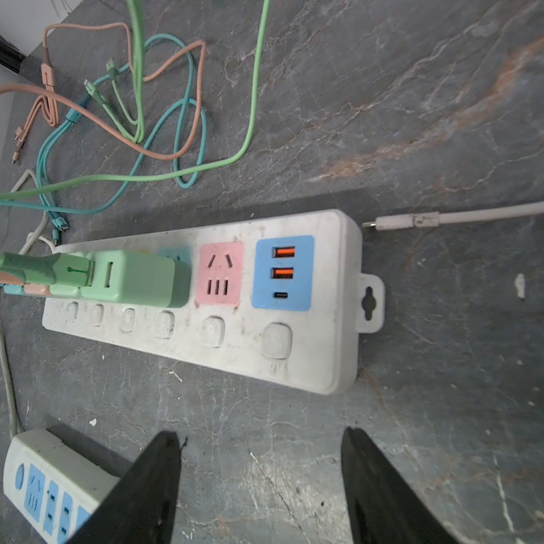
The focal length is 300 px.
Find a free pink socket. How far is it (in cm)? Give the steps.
Position in the image: (221, 257)
Edges: (218, 304), (221, 242)
Size in the image = sqrt((221 - 218)**2 + (304 - 242)**2) = 62 px
Physical size ~ 3.2 cm
Distance = focal length * physical size / size in the image = 300 * 3.2 / 62 = 15.5 cm
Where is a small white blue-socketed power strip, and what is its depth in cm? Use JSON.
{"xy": [55, 486], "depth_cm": 24.1}
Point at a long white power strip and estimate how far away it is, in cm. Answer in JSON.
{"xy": [284, 301], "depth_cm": 14.1}
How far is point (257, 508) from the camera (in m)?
0.17
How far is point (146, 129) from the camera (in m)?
0.30
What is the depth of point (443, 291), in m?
0.14
